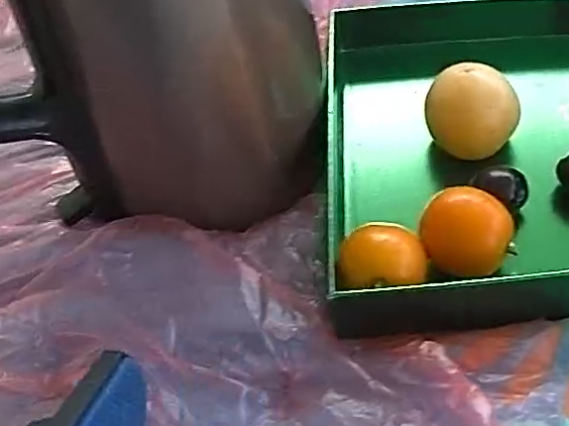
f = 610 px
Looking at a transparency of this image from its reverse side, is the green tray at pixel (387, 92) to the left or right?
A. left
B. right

A. left

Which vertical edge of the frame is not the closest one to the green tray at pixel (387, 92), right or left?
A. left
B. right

A. left

